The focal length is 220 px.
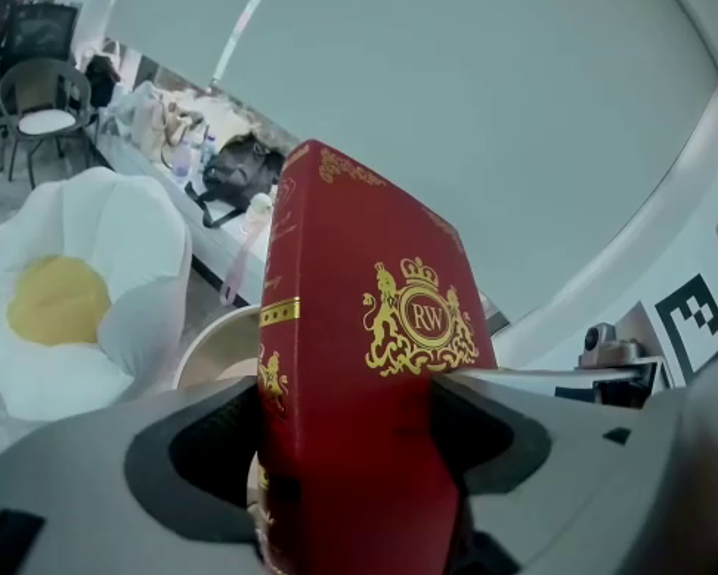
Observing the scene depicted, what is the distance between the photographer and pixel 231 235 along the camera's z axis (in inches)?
30.55

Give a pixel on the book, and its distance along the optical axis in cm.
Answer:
[362, 411], 8.2 cm

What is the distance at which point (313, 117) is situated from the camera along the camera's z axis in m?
0.657

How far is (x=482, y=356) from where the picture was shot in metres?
0.140

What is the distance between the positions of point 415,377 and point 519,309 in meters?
1.023

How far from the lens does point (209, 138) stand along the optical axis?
72.5cm

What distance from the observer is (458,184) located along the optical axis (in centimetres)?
67.8

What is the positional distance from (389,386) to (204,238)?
3.389 ft

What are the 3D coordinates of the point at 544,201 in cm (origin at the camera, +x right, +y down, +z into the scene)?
(65.7, -28.7, 62.9)

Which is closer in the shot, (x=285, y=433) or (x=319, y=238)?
(x=285, y=433)

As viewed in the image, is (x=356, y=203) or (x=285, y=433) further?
(x=356, y=203)

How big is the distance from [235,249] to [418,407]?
2.949 ft

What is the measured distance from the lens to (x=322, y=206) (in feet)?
0.326

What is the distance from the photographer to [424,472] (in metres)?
0.090

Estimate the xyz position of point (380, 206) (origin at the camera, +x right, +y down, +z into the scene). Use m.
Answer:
(0.012, -0.046, 0.120)

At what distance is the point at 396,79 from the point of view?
0.540m

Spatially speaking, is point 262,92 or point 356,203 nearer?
point 356,203

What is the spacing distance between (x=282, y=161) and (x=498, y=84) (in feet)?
2.930
